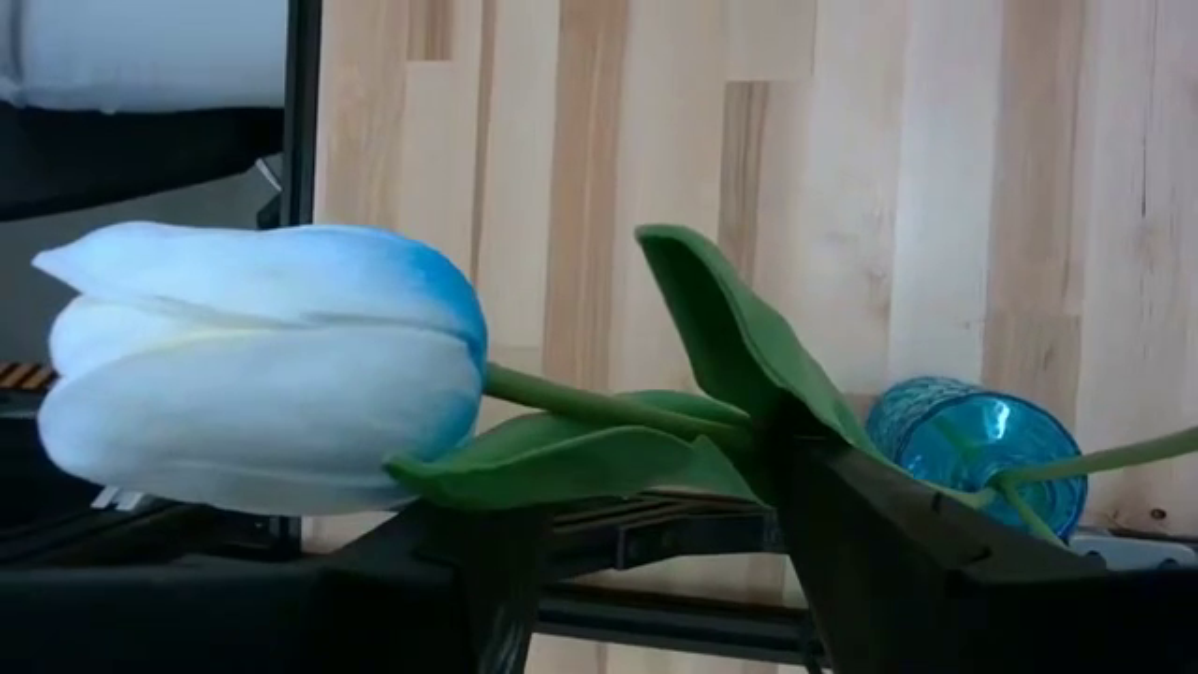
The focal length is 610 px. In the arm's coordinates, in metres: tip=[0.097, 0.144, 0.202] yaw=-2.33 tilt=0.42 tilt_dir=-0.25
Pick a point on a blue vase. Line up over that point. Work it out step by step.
Blue vase: pixel (959, 431)
Spot straight below the gripper: (666, 442)
Gap right in the picture: about 0.093 m
Gap up in the picture: about -0.015 m
Picture right, in the arm's axes = (cos(yaw), sin(yaw)) = (cos(-2.33), sin(-2.33)) = (-0.688, -0.725)
Picture up, in the arm's axes = (-sin(yaw), cos(yaw)) = (0.725, -0.688)
Move = gap right * picture right + gap up * picture up = 0.093 * (-0.688, -0.725) + (-0.015) * (0.725, -0.688) = (-0.075, -0.057) m
New position = tip + move = (0.097, 0.144) + (-0.075, -0.057) = (0.022, 0.087) m
Length of the move = sqrt((-0.075)^2 + (-0.057)^2) = 0.094 m
Lined up already (within 0.02 m)? 0.094 >= 0.02, so no
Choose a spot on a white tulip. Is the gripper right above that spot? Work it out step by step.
White tulip: pixel (268, 354)
Spot straight below the gripper: (666, 442)
Gap right in the picture: about -0.046 m
Gap up in the picture: about 0.017 m
Picture right, in the arm's axes = (cos(yaw), sin(yaw)) = (cos(-2.33), sin(-2.33)) = (-0.688, -0.725)
Picture up, in the arm's axes = (-sin(yaw), cos(yaw)) = (0.725, -0.688)
Move = gap right * picture right + gap up * picture up = -0.046 * (-0.688, -0.725) + 0.017 * (0.725, -0.688) = (0.044, 0.022) m
New position = tip + move = (0.097, 0.144) + (0.044, 0.022) = (0.141, 0.166) m
Length of the move = sqrt(0.044^2 + 0.022^2) = 0.049 m
Lined up (within 0.02 m)? 0.049 >= 0.02, so no
